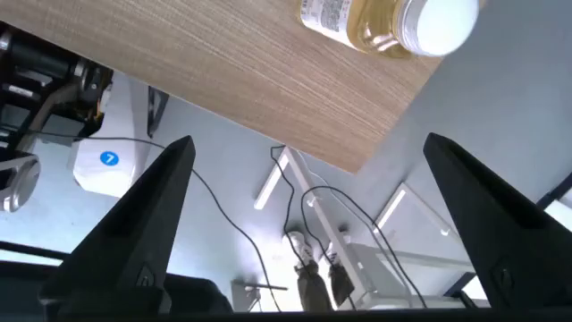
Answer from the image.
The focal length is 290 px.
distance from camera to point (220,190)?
1.348 metres
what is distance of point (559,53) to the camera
1.411 metres
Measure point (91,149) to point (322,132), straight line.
0.795 metres
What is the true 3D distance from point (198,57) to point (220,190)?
1.087 metres
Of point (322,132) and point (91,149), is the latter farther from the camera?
yes
